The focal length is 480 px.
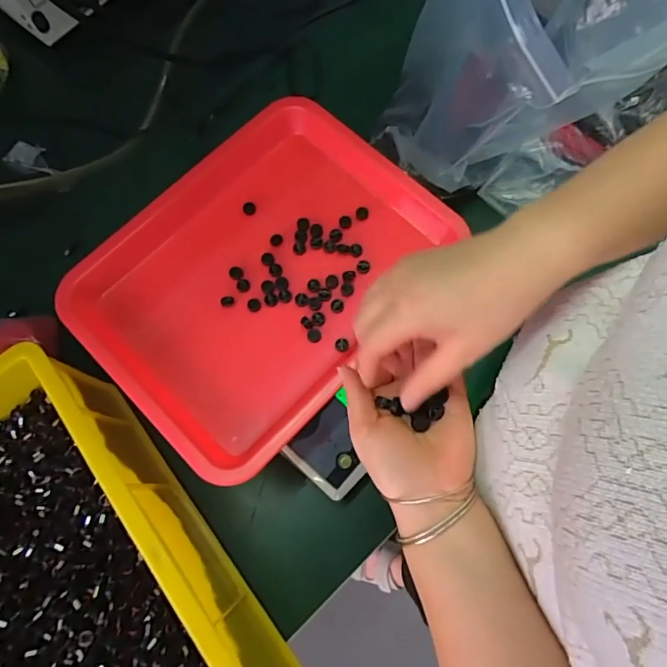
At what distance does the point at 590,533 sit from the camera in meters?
0.186

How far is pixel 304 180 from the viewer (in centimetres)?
50.6

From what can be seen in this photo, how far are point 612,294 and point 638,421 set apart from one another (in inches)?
5.65

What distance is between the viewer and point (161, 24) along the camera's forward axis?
787 millimetres

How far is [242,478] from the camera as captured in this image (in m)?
0.396

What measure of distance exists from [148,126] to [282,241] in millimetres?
308

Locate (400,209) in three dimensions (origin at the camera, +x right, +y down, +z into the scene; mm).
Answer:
(68, -127, 486)

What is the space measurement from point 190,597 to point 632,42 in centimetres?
63.2

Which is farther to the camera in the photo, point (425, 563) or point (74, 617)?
point (74, 617)

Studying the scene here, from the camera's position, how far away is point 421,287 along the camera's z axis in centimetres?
28.1

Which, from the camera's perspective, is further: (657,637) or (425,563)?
(425,563)

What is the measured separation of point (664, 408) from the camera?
0.598ft

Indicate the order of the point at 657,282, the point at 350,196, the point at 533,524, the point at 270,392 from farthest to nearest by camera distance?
the point at 350,196 → the point at 270,392 → the point at 533,524 → the point at 657,282

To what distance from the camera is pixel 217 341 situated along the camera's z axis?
0.463 metres

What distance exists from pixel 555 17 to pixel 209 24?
509 mm

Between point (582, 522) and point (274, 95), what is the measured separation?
27.40 inches

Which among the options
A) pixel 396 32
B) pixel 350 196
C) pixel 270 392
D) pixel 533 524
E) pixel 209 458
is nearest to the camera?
pixel 533 524

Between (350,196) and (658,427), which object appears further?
(350,196)

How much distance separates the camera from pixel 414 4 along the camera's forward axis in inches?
28.29

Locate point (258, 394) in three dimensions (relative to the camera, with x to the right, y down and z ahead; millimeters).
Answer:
(-70, 58, 449)

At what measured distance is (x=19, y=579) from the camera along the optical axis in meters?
0.484

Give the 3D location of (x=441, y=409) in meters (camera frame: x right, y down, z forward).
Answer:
(0.076, 0.053, 0.337)

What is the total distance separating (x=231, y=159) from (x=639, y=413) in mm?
434
